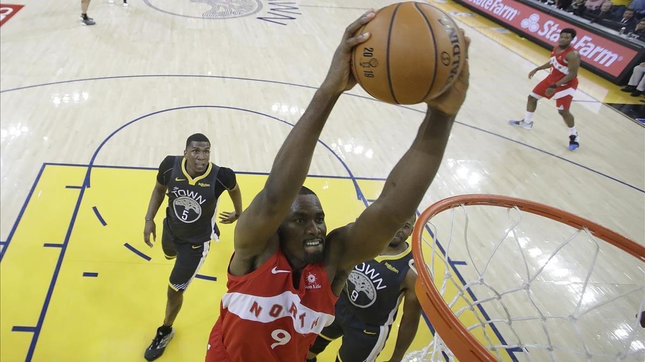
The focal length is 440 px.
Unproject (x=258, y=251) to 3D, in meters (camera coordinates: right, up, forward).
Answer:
(-0.25, -0.27, 1.72)

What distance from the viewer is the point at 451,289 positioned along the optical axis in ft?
14.5

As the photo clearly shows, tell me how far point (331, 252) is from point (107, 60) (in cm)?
808

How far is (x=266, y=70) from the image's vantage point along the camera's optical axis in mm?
8781

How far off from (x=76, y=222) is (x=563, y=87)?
7.35 meters

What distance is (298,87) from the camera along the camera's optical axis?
8188mm

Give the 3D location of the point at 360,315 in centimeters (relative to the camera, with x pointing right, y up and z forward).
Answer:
(26, -90, 297)

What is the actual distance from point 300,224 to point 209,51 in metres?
8.35

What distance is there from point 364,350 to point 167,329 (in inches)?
64.6

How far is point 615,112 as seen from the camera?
927 centimetres

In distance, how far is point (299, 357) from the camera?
202 centimetres

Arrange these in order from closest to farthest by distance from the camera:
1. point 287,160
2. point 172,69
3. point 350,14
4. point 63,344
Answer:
1. point 287,160
2. point 63,344
3. point 172,69
4. point 350,14

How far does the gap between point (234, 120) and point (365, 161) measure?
2161 millimetres

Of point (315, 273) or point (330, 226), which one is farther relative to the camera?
point (330, 226)

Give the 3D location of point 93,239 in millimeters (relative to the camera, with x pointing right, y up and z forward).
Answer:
(-2302, -591, 4434)

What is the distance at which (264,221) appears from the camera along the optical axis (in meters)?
1.53

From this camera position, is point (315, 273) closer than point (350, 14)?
Yes

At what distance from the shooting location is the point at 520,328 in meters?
4.23

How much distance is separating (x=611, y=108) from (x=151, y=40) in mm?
9946

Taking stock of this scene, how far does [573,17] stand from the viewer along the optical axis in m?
11.3

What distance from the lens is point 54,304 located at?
3787 millimetres

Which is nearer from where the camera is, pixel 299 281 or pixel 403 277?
pixel 299 281

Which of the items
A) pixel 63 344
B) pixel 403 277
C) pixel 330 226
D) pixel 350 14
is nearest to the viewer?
pixel 403 277
